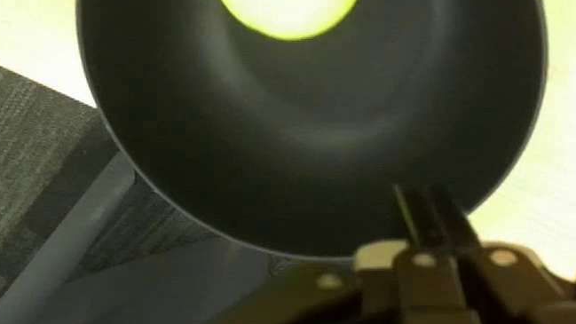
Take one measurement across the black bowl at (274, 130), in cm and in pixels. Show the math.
Physical size ~ 17.2 cm
Edges: (87, 75), (544, 75)
Size in the image = 544 - 87 = 457 px
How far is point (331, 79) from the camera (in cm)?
29.8
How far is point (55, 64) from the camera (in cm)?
32.7
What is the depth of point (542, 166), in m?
0.32
